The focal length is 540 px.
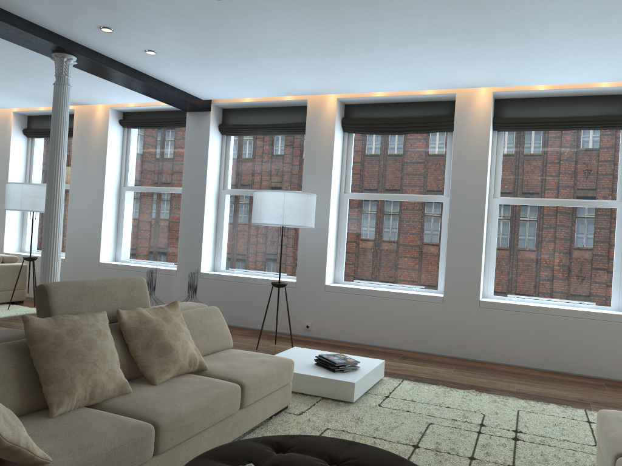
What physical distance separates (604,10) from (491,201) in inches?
109

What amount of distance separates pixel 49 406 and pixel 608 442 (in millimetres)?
2675

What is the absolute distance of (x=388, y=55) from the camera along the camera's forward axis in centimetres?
501

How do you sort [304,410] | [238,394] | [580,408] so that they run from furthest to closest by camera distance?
[580,408] > [304,410] > [238,394]

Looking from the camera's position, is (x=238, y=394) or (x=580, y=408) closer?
(x=238, y=394)

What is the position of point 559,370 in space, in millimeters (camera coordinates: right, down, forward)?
(2615, 1446, 5662)

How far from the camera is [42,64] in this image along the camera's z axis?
6.02m

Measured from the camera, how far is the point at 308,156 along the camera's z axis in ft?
22.4

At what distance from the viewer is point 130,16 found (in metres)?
4.46

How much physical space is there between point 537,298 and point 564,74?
2415 millimetres

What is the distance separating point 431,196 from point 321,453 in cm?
473

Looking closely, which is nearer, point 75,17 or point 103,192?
point 75,17

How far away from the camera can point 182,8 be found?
424 centimetres

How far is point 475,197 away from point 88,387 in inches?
183

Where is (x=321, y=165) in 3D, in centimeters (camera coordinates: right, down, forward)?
(13, -84, 675)

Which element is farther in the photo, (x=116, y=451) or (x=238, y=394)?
(x=238, y=394)

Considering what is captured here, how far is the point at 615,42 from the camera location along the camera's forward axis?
4.36m

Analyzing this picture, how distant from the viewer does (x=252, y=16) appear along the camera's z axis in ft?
14.1

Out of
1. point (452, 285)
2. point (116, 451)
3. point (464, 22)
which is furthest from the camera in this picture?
point (452, 285)

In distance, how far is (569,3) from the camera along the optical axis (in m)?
3.74

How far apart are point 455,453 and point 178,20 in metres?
3.88

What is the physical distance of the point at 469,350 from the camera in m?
6.01

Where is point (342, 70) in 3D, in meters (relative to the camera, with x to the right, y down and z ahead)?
(0.32, -1.68, 5.54)
